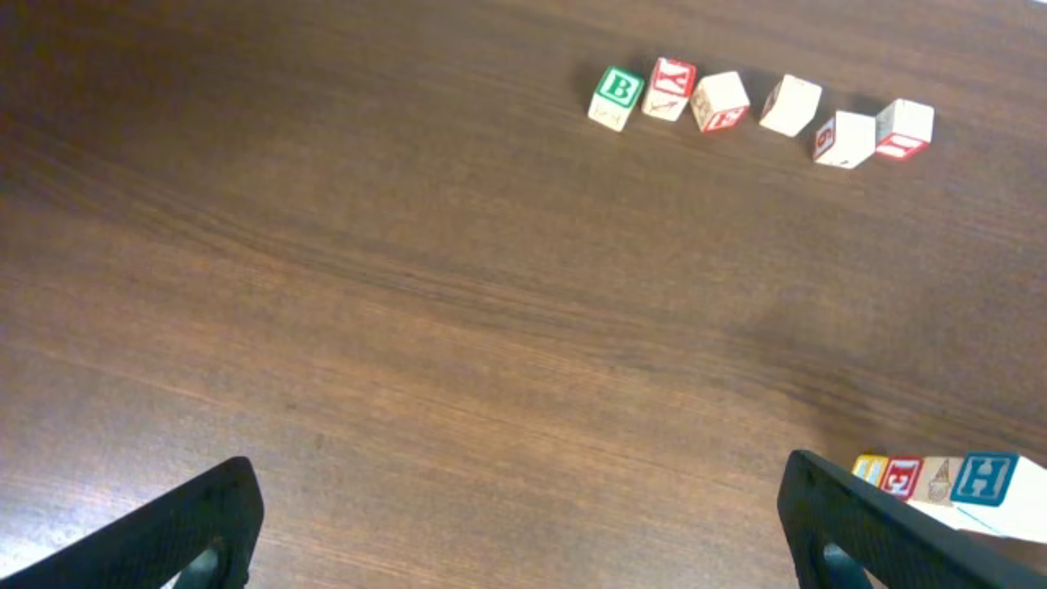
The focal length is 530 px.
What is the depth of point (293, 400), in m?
0.363
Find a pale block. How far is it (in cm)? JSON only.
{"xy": [790, 107], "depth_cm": 40.5}
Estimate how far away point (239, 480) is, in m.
0.088
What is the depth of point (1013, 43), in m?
0.466
